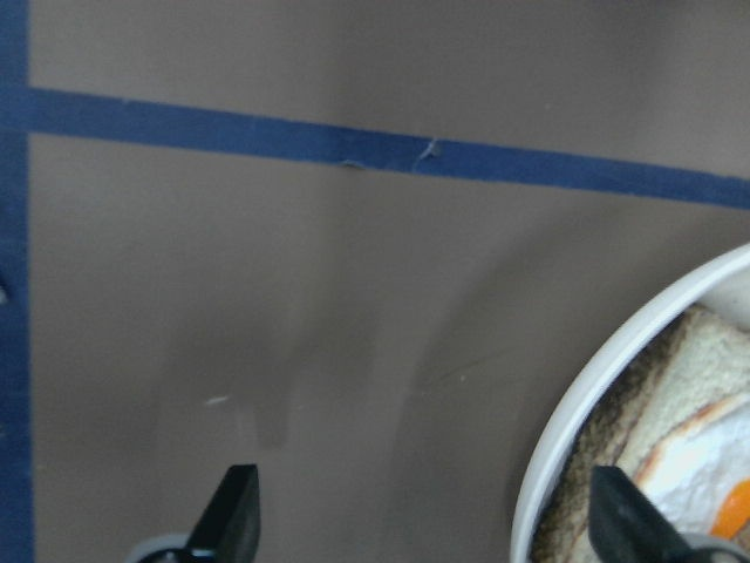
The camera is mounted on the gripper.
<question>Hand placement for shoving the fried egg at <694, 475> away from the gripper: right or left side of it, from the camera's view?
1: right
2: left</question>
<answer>2</answer>
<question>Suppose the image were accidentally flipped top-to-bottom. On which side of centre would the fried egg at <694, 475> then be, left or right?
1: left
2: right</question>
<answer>2</answer>
